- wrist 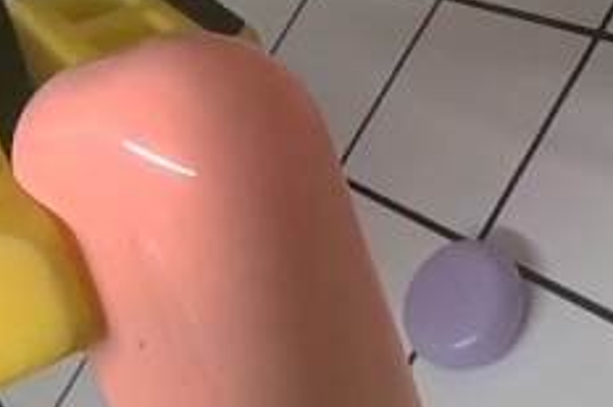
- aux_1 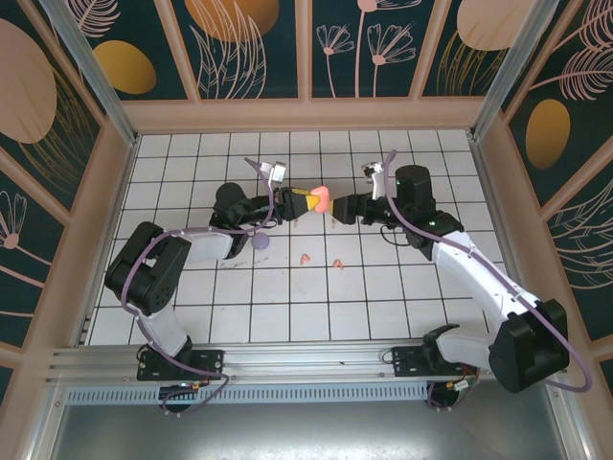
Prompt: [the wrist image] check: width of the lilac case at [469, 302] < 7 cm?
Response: yes

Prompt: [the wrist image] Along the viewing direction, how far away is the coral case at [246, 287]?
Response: 10.3 cm

